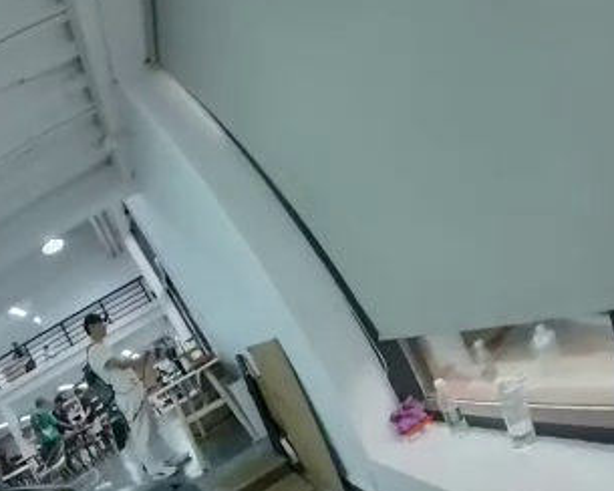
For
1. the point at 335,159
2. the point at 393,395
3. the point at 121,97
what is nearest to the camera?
the point at 335,159

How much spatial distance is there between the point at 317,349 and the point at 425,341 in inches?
21.28

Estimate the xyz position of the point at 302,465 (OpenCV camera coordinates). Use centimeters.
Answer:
(8.3, 154.3, 187.6)

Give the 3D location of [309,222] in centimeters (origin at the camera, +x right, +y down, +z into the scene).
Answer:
(0.9, -9.8, 137.3)

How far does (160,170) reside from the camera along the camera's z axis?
1.762 m

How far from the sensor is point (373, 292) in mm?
1235

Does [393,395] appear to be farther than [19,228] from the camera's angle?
No

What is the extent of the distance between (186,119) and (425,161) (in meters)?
1.181

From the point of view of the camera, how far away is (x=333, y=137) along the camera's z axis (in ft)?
3.359

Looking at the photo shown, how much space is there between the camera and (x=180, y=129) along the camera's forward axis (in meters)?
1.455

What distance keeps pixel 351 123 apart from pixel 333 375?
92.6 cm

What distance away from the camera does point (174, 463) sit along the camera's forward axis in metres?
2.204

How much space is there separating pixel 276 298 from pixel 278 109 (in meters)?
0.742

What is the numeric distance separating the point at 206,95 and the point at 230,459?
2585 mm

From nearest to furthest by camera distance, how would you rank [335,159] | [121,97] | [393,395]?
[335,159] → [393,395] → [121,97]

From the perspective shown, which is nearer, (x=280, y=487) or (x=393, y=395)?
(x=393, y=395)

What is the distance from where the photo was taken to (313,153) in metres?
1.134

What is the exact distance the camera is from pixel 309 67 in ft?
3.044

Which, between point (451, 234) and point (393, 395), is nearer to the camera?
point (451, 234)

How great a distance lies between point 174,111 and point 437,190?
1301 mm

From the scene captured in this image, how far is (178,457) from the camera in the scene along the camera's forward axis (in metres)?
2.307

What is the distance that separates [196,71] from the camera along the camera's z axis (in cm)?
138.1

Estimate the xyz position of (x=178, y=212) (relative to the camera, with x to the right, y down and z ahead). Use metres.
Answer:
(-0.804, -0.246, 1.892)
